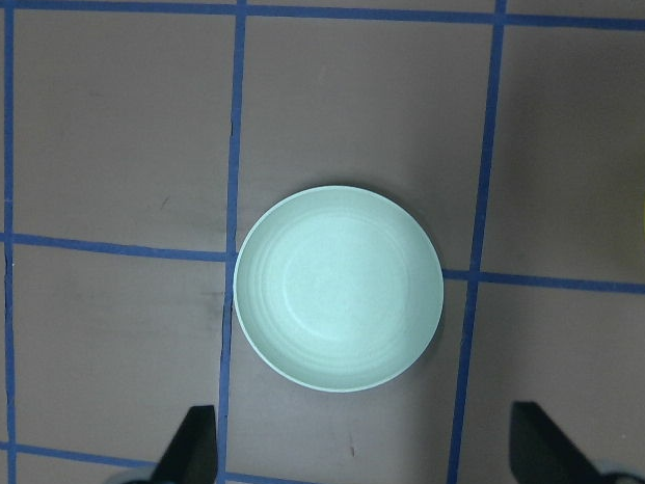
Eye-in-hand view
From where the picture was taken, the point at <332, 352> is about 48.3 centimeters away.
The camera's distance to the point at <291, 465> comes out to 50.8 centimeters.
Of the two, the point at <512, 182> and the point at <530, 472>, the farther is the point at <512, 182>.
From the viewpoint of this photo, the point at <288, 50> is 46.0 centimeters away.
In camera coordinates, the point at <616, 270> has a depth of 45.2 centimeters.
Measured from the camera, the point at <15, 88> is 49.3 centimeters away.
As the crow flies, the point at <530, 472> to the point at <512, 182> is 36.2 centimeters.
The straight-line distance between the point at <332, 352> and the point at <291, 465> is 13.5 centimeters.
